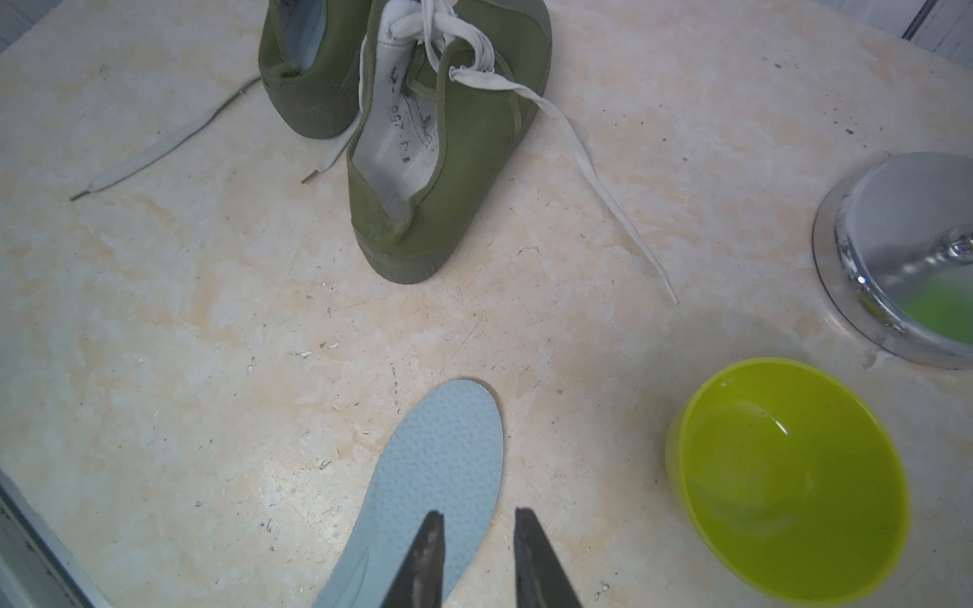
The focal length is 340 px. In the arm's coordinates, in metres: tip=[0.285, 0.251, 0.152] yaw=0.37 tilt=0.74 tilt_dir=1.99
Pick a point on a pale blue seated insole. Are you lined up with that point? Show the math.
Pale blue seated insole: at (441, 461)
Where the gripper would land, going straight down: (493, 463)
Offset right in the picture ≈ -0.035 m
Offset up in the picture ≈ 0.001 m
Picture right, in the arm's axes = (cos(yaw), sin(yaw)) = (cos(0.37), sin(0.37)) = (0.932, 0.362)
Picture up, in the arm's axes = (-sin(yaw), cos(yaw)) = (-0.362, 0.932)
Move = offset right * picture right + offset up * picture up = -0.035 * (0.932, 0.362) + 0.001 * (-0.362, 0.932) = (-0.033, -0.012) m
New position = tip + move = (0.285, 0.251) + (-0.033, -0.012) = (0.252, 0.239) m
Distance to move = sqrt((-0.033)^2 + (-0.012)^2) = 0.035 m
Lined up (within 0.02 m)? 0.035 >= 0.02, so no
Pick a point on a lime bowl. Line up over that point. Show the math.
Lime bowl: at (782, 459)
Where the gripper would land, going straight down: (493, 463)
Offset right in the picture ≈ 0.182 m
Offset up in the picture ≈ 0.005 m
Picture right, in the arm's axes = (cos(yaw), sin(yaw)) = (cos(0.37), sin(0.37)) = (0.932, 0.362)
Picture up, in the arm's axes = (-sin(yaw), cos(yaw)) = (-0.362, 0.932)
Move = offset right * picture right + offset up * picture up = 0.182 * (0.932, 0.362) + 0.005 * (-0.362, 0.932) = (0.168, 0.071) m
New position = tip + move = (0.285, 0.251) + (0.168, 0.071) = (0.453, 0.322) m
Distance to move = sqrt(0.168^2 + 0.071^2) = 0.182 m
Lined up to begin with (within 0.02 m)? 0.182 >= 0.02, so no
